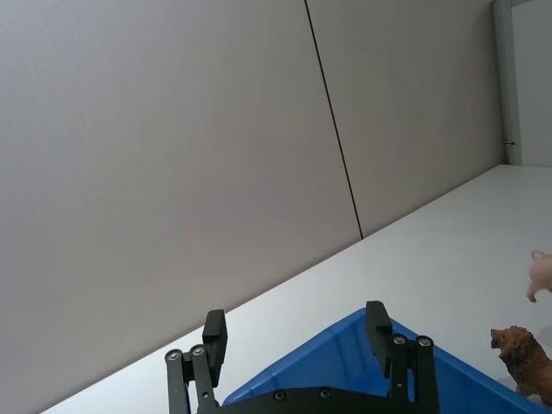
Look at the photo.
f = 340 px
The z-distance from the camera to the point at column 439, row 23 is 26 inches.
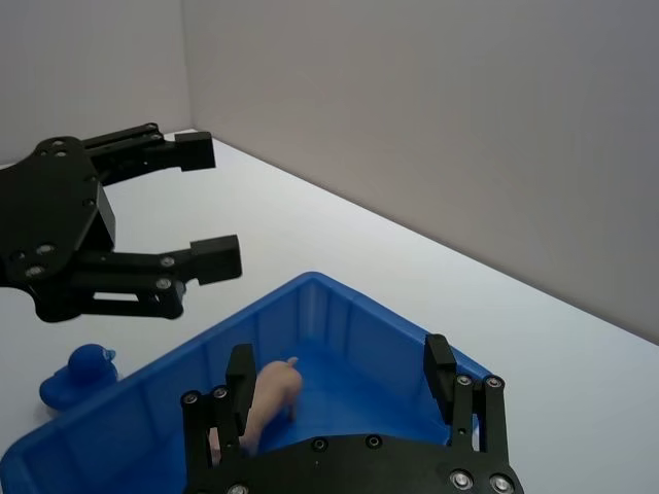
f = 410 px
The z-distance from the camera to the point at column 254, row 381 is 6 inches.
